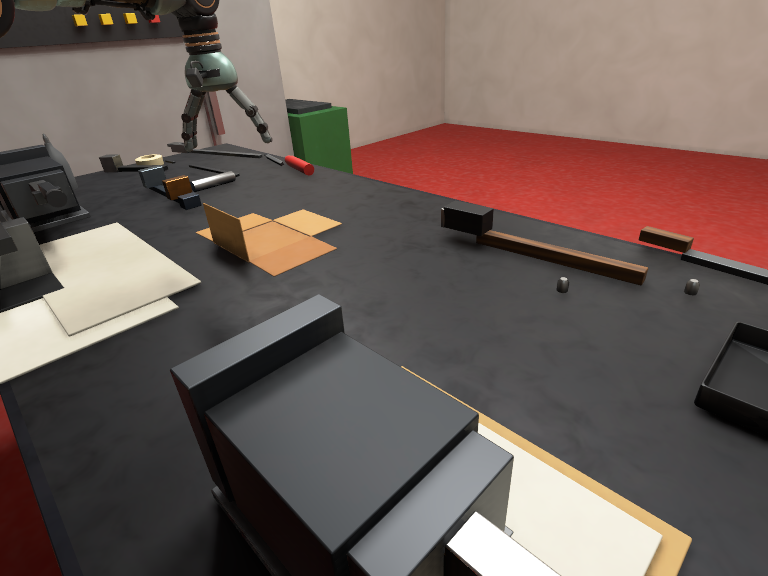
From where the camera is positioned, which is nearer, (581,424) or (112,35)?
(581,424)

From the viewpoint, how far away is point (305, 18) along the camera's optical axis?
456.3cm

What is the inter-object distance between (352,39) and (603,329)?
523.1cm

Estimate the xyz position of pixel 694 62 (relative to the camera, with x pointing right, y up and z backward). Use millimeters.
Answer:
(2964, 2153, -4279)

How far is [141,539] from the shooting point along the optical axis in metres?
0.453

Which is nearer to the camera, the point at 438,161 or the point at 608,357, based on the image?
the point at 608,357

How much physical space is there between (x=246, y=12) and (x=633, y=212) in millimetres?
3066

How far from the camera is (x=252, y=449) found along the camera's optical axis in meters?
0.355

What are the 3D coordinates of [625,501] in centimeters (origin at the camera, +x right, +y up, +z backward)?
(24.2, -21.4, -44.9)

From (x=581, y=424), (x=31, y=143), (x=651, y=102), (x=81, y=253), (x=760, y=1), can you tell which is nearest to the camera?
(x=581, y=424)

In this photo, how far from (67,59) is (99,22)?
270 millimetres

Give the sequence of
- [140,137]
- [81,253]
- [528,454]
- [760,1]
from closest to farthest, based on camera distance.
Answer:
1. [528,454]
2. [81,253]
3. [140,137]
4. [760,1]

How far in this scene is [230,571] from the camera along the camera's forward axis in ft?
1.381

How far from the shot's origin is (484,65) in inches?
228.38

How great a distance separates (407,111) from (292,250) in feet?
18.027

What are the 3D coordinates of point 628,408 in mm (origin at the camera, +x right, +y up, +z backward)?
(308, -152, -564)

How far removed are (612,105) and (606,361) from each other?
5253 millimetres

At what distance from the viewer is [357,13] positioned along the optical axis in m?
4.971

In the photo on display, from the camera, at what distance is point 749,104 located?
13.507 ft

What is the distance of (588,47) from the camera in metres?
4.869

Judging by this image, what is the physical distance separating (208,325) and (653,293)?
2.567 ft

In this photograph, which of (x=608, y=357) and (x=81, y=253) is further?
(x=81, y=253)

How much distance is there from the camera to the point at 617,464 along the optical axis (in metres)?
0.496
